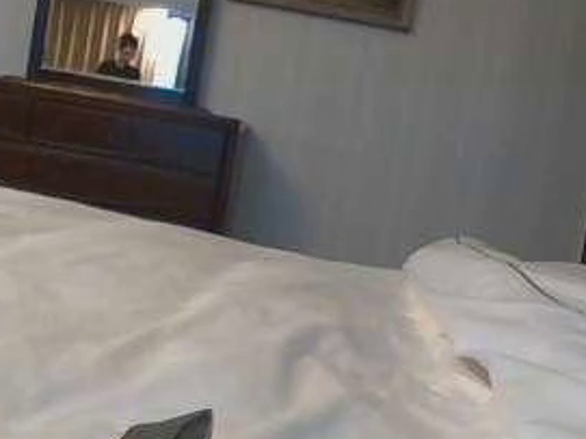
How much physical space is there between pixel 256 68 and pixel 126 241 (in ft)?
8.143

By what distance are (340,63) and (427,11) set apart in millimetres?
439

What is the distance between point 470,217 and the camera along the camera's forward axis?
3.714 metres

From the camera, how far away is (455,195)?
370.7cm

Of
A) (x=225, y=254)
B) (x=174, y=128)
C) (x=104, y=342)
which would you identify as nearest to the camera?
(x=104, y=342)

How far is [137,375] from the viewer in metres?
0.679

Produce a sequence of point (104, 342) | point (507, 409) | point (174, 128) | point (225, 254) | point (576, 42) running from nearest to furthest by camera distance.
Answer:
point (507, 409) < point (104, 342) < point (225, 254) < point (174, 128) < point (576, 42)

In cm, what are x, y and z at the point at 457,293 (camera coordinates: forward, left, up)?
(113.2, -22.3, -9.9)

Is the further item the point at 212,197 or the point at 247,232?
the point at 247,232

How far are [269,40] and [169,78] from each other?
453 millimetres

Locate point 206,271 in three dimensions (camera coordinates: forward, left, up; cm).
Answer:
(118.0, 11.7, -7.1)

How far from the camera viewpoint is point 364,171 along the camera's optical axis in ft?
12.157

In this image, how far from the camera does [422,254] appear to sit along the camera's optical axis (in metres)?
1.687

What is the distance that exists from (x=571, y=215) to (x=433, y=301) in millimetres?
2736

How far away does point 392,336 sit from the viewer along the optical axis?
101.3 cm

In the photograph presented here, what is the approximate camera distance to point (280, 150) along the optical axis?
370.1cm

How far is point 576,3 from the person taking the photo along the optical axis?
3.640m

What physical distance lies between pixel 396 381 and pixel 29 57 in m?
3.170

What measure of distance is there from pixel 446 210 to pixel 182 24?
54.45 inches

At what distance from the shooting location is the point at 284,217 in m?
3.724

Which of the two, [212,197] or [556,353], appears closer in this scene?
[556,353]

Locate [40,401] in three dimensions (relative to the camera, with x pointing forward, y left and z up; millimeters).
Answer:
(609, 176, -127)

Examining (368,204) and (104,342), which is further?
(368,204)
